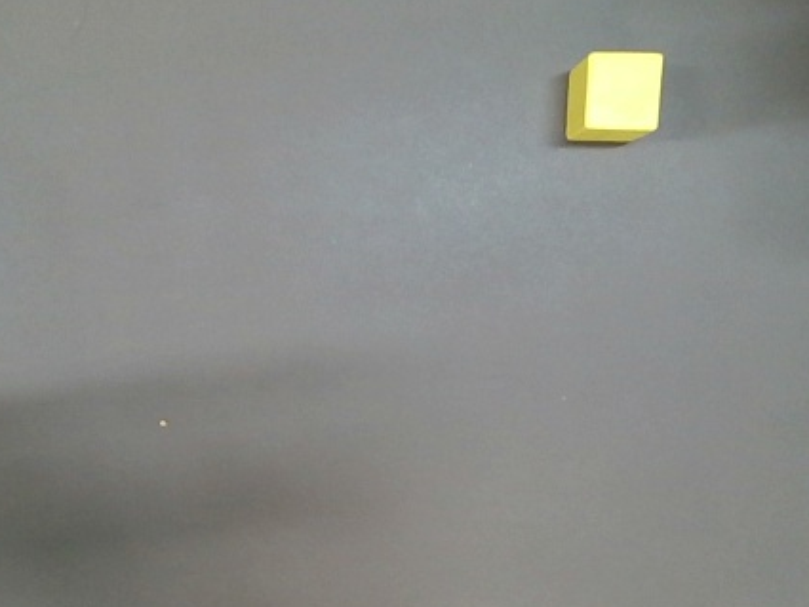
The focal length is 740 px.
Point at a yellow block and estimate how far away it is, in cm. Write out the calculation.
Location: (611, 84)
Endpoints: (570, 97), (659, 97)
Apparent size = 659 - 570 = 89 px
Physical size ~ 5.8 cm
Distance = focal length * physical size / apparent size = 740 * 5.8 / 89 = 48.2 cm
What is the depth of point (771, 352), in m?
0.557
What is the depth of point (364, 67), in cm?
53.2
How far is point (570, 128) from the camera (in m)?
0.525
